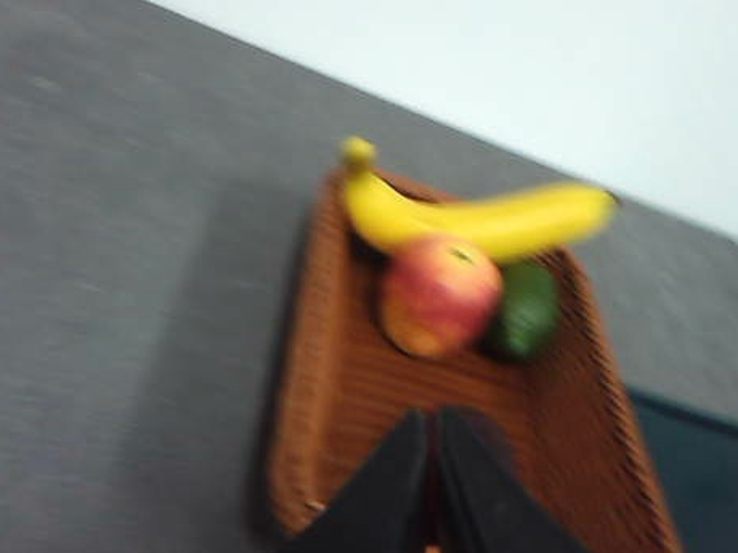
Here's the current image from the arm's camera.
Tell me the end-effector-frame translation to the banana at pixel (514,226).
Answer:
2.1 inches right, 3.1 inches down, 13.9 inches forward
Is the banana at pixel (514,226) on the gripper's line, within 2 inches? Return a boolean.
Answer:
false
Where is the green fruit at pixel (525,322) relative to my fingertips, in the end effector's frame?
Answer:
2.2 inches right, 5.0 inches down, 12.0 inches forward
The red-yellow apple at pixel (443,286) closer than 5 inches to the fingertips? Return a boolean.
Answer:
false
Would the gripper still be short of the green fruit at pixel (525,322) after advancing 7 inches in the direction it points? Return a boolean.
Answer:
true
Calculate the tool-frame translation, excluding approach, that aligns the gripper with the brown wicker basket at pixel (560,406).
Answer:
3.0 inches right, 6.7 inches down
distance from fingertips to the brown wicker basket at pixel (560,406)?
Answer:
13.1 inches
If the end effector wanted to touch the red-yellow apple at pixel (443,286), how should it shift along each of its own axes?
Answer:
0.2 inches right, 3.5 inches down, 10.8 inches forward
